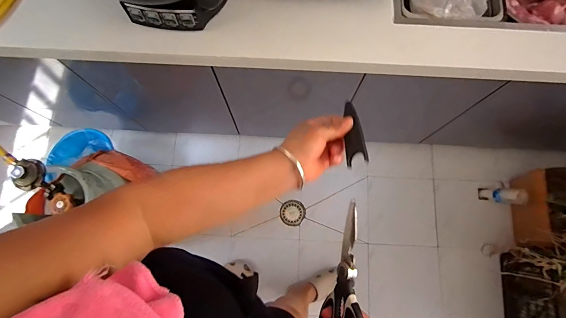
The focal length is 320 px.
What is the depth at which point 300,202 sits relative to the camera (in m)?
1.440

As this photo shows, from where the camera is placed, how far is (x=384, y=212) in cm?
150.6

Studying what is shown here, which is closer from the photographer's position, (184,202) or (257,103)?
(184,202)

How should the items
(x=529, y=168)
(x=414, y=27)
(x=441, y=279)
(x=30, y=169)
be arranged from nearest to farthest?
1. (x=414, y=27)
2. (x=30, y=169)
3. (x=441, y=279)
4. (x=529, y=168)

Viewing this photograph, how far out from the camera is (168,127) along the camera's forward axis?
1.528m

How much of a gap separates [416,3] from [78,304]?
0.854 meters

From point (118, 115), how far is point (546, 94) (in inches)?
70.43

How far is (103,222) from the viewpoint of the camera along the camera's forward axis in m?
0.334

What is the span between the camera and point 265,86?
1522 millimetres

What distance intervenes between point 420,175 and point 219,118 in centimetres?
99.7

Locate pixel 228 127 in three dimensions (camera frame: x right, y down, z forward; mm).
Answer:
(-277, -162, 1621)

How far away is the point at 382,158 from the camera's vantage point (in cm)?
150.8

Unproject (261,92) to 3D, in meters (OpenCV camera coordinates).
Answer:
(-0.104, -0.322, 1.535)

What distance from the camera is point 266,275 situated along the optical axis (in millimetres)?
1351

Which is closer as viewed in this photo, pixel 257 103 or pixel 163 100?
pixel 163 100

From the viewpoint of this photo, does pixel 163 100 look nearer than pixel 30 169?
No

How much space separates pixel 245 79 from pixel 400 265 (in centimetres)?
111.3

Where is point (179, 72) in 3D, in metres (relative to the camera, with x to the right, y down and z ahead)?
(-0.431, -0.361, 1.323)

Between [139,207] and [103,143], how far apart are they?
1.010 metres

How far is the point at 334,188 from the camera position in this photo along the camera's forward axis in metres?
1.465

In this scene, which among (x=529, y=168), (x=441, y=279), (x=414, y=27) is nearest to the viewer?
(x=414, y=27)

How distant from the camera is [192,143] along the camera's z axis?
1.466 meters

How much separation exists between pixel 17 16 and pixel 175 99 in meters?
0.718
